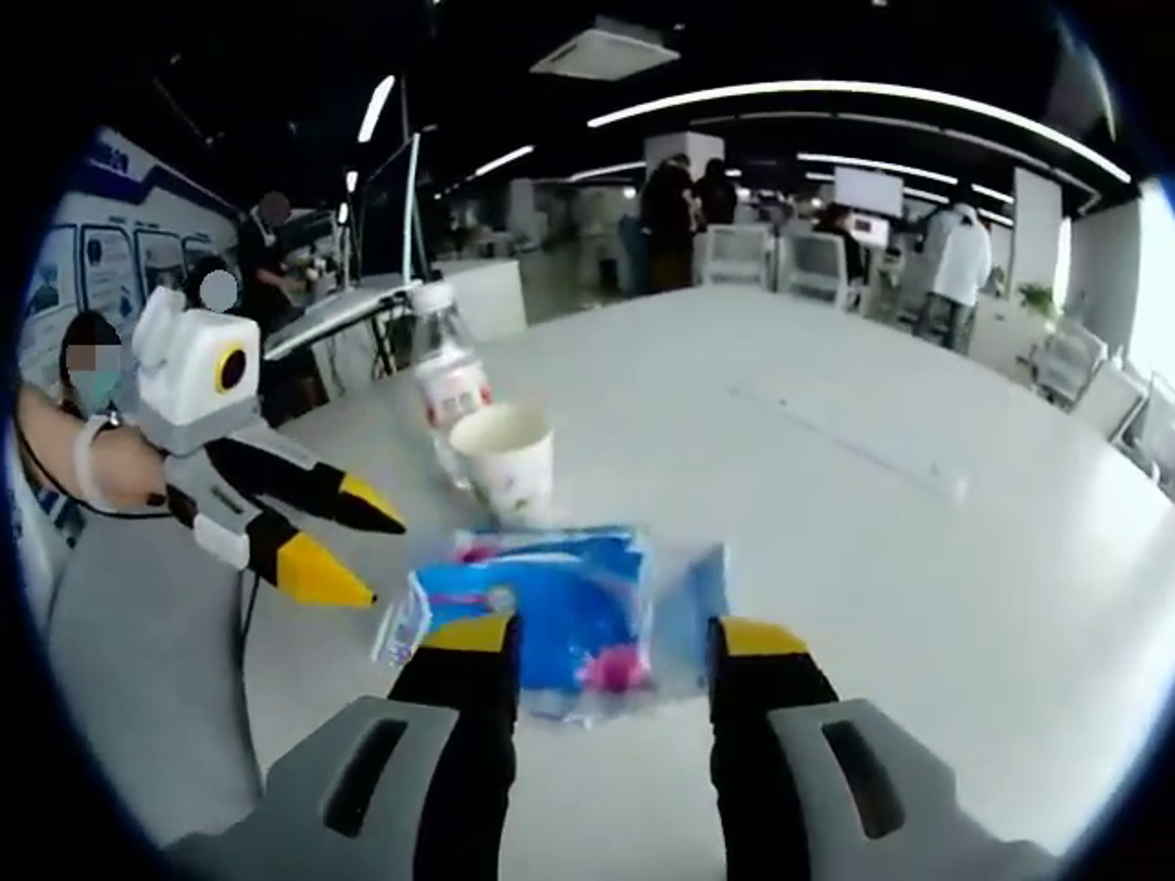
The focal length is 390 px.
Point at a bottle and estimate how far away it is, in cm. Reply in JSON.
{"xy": [447, 366], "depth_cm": 27.0}
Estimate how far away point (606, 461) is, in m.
0.35
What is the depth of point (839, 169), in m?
2.12
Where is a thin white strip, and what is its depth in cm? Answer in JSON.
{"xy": [516, 155], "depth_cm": 383.0}
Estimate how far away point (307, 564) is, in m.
0.13
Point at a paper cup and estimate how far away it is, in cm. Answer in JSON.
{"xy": [500, 441], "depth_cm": 28.9}
